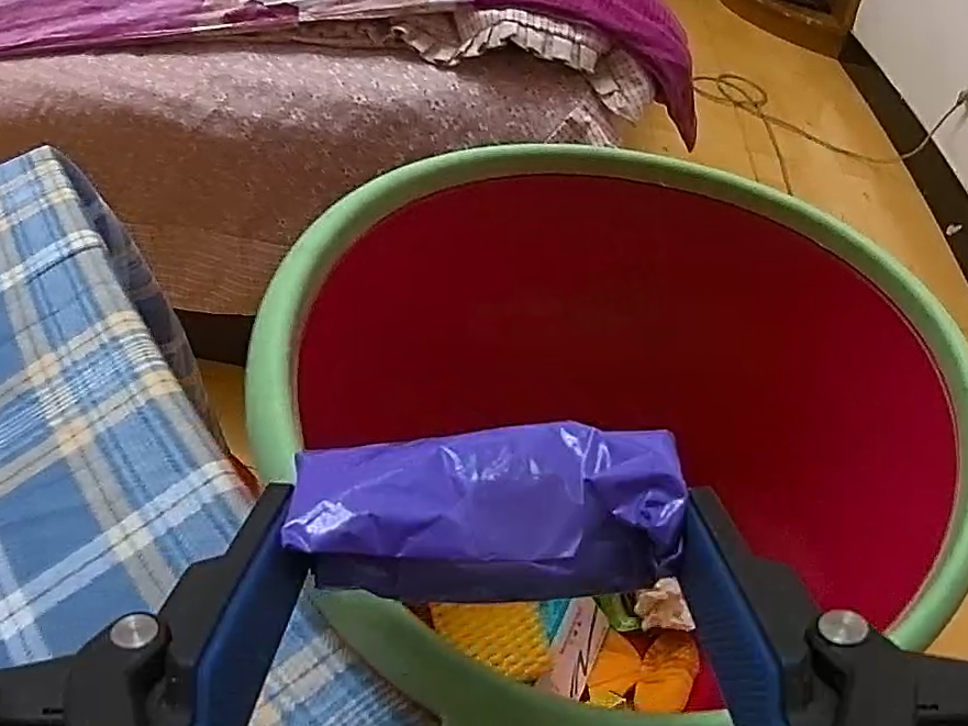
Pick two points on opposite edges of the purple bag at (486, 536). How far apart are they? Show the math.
Physical size ≈ 3.0 cm
Edge pixels: (477, 433), (492, 601)
Size in pixels = √((492 - 477)² + (601 - 433)²) = 169 px
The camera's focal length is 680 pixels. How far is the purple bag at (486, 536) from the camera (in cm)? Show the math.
Distance from the camera = focal length × physical size / size in pixels = 680 × 3.0 / 169 = 12.1 cm
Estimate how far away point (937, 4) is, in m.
1.376
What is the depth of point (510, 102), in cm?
57.2
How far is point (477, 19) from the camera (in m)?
0.560
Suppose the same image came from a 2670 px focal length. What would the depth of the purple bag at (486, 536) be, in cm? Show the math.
Distance from the camera = focal length × physical size / size in pixels = 2670 × 3.0 / 169 = 47.4 cm
